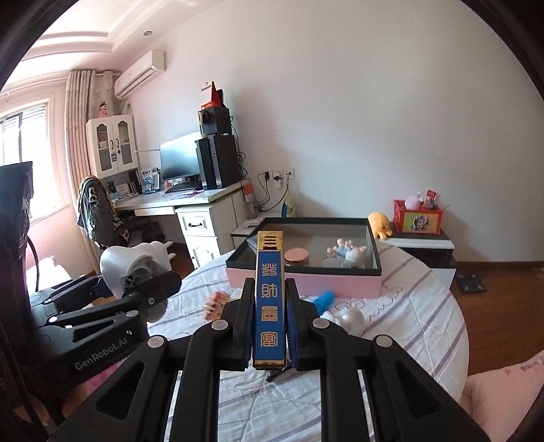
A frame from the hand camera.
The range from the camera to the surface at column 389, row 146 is 1.15 meters.
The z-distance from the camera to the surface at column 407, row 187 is 1.21 meters.
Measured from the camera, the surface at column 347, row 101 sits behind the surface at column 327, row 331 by 1.07 meters.
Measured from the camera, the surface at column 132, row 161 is 1.99 meters away.
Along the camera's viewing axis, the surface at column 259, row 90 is 1.32 meters out.
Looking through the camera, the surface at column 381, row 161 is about 1.22 meters away.
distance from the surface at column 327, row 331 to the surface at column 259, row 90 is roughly 1.67 meters
